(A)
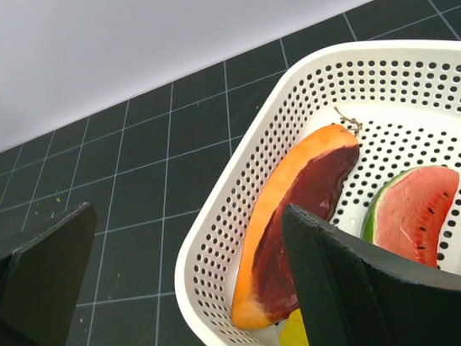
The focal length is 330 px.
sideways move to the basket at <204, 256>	right: 15 mm
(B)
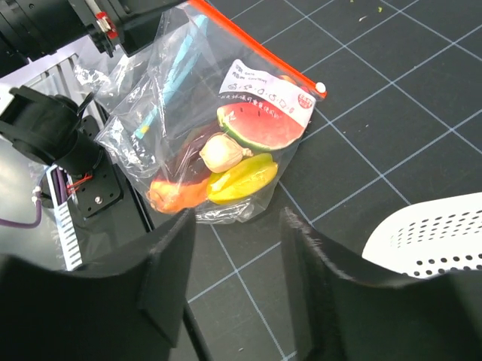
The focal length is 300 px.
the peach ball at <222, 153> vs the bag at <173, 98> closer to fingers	the peach ball
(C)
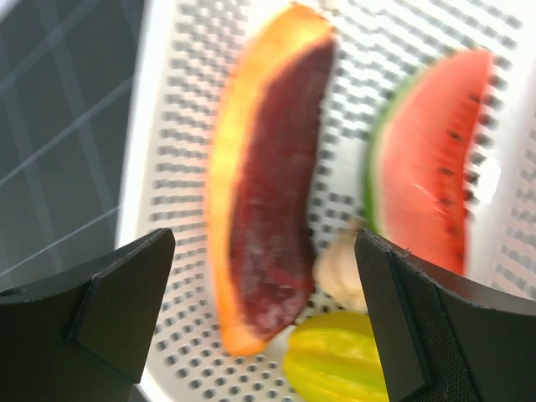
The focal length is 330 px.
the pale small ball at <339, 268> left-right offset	right: 47 mm
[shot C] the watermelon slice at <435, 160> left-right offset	right: 100 mm
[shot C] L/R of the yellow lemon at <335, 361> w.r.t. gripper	right
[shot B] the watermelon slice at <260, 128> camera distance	351 mm
